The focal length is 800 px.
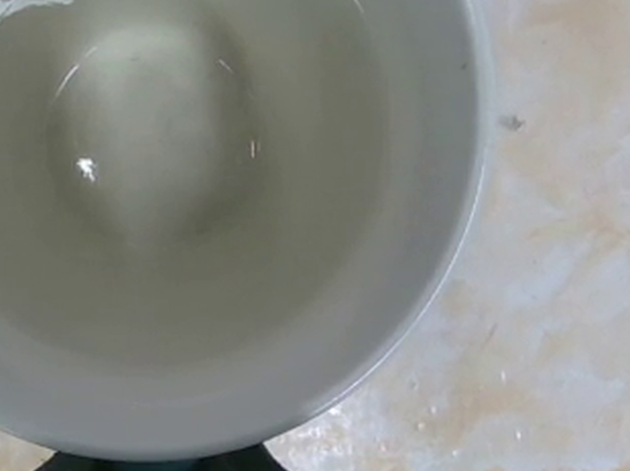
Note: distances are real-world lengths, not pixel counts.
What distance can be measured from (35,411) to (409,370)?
5.44 inches

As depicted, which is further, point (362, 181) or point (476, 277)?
point (476, 277)

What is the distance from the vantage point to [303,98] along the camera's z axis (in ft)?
0.430

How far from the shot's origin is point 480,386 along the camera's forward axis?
0.725 ft

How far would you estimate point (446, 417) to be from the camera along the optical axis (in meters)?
0.219

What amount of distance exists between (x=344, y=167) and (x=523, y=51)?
0.384 feet

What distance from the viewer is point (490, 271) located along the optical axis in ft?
0.723

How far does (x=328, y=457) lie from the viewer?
0.213m

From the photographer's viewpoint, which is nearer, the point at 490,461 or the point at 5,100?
the point at 5,100

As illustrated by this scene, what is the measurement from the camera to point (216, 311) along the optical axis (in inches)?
4.62

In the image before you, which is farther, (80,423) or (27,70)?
(27,70)

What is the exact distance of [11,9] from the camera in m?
0.118

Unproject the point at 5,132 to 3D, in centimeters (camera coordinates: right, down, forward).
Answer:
(-5.1, -1.7, 12.7)

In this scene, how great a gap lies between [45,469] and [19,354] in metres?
0.016

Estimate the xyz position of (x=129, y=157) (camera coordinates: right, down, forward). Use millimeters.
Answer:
(-36, -15, 151)

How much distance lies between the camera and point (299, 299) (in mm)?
111

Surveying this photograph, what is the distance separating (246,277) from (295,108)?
30mm

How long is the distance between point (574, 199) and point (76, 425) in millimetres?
166

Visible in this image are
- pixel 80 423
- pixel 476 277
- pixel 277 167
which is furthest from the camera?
pixel 476 277

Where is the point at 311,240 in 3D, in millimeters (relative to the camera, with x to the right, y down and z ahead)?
(-1, 1, 120)

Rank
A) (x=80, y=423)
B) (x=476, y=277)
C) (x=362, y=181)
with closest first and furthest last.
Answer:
(x=80, y=423)
(x=362, y=181)
(x=476, y=277)

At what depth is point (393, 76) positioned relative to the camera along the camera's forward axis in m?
0.112

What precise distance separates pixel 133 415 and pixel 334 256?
0.118 feet
